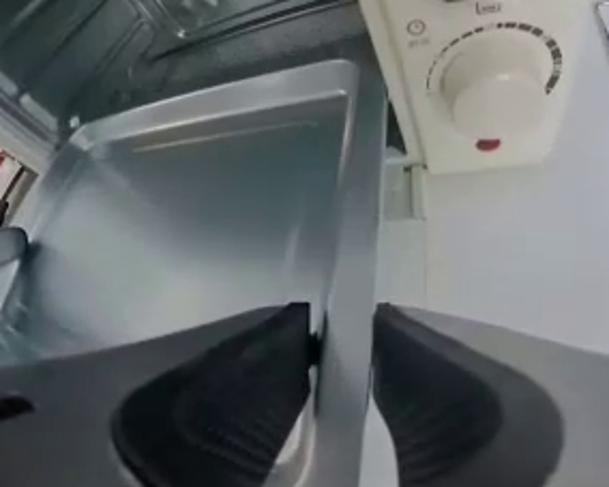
- distance camera the spot at 104,101
(Unit: millimeters) Roughly is fine.
- About 298 mm from the camera.
- distance camera the spot at 69,76
(Unit: millimeters) Roughly is fine.
- About 260 mm from the camera.
- distance camera the spot at 202,16
(Unit: millimeters) Roughly is fine.
- About 333 mm from the camera.
- distance camera the spot at 155,31
(Unit: millimeters) Roughly is fine.
- About 328 mm from the camera.
- distance camera the spot at 58,3
(Unit: millimeters) Roughly is fine.
- About 226 mm from the camera.
- distance camera the spot at 599,86
(Unit: millimeters) Roughly is fine.
- About 168 mm from the camera.
- The spot at 86,104 is how far from the camera (millimeters)? Roughly is fine.
- Around 283 mm.
